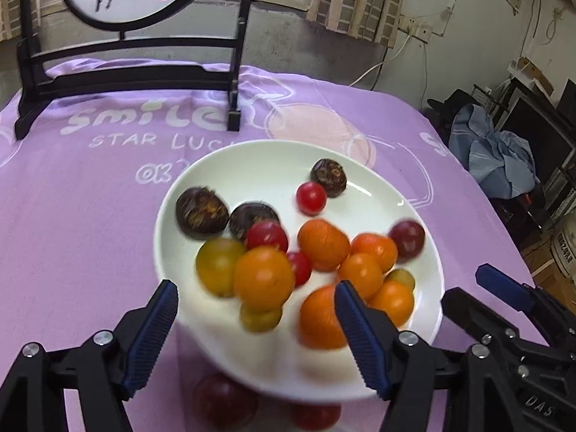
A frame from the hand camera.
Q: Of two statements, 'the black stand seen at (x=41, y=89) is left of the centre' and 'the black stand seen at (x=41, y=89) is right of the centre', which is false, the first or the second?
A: the second
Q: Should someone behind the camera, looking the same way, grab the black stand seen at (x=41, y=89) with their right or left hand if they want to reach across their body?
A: right
